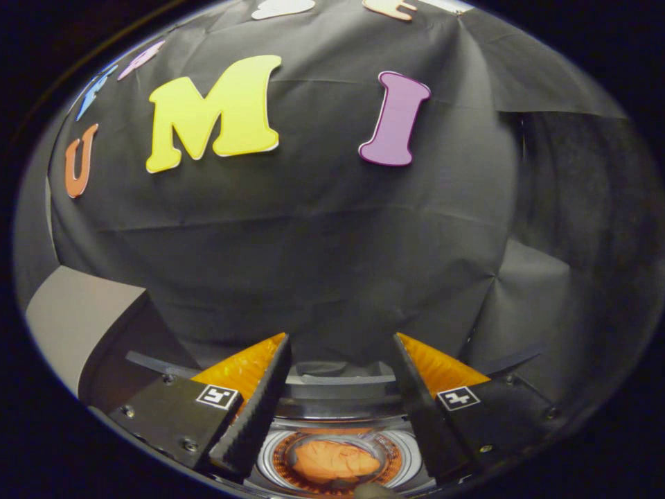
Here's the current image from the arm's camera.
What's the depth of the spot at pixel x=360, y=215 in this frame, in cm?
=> approximately 44 cm
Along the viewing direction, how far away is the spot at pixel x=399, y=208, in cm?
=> approximately 43 cm
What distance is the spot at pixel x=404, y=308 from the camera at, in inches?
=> approximately 20 in
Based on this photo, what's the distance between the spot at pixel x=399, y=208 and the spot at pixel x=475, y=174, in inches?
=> approximately 8 in
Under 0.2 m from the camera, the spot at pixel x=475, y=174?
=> no
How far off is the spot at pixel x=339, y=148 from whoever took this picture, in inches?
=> approximately 15 in
